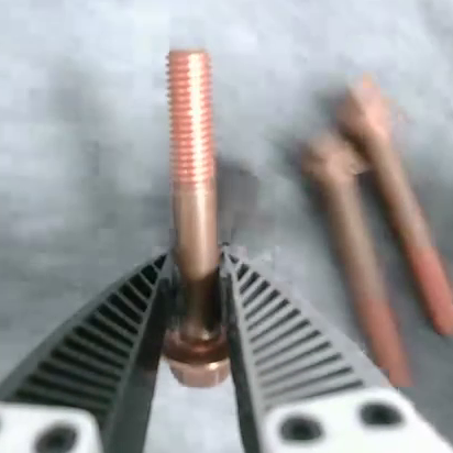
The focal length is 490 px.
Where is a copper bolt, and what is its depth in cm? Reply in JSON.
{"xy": [191, 140], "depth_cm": 11.3}
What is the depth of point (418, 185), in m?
0.145
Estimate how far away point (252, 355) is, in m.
0.091
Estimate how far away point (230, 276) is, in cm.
11.6
